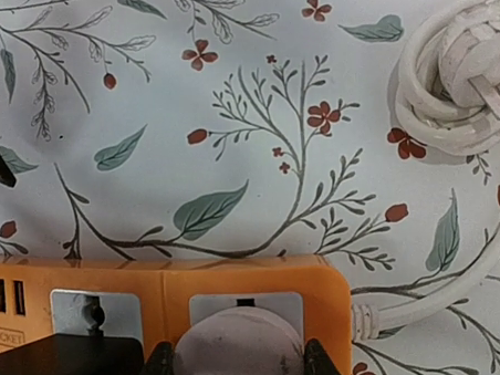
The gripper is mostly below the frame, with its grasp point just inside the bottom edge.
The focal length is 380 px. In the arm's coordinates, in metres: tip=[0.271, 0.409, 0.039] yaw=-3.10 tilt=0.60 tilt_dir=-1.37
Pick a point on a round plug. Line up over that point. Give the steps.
Round plug: at (237, 356)
Where the gripper would land: (238, 358)
Offset right in the picture ≈ 0.001 m
Offset up in the picture ≈ 0.004 m
Picture right, in the arm's axes = (cos(yaw), sin(yaw)) = (cos(-3.10), sin(-3.10)) = (-0.999, -0.042)
Picture up, in the arm's axes = (-sin(yaw), cos(yaw)) = (0.042, -0.999)
Move = offset right * picture right + offset up * picture up = 0.001 * (-0.999, -0.042) + 0.004 * (0.042, -0.999) = (-0.001, -0.004) m
New position = tip + move = (0.271, 0.409) + (-0.001, -0.004) = (0.270, 0.405) m
Distance to move = sqrt((-0.001)^2 + (-0.004)^2) = 0.004 m
Lined up before the move (within 0.02 m)? 0.004 < 0.02, so yes
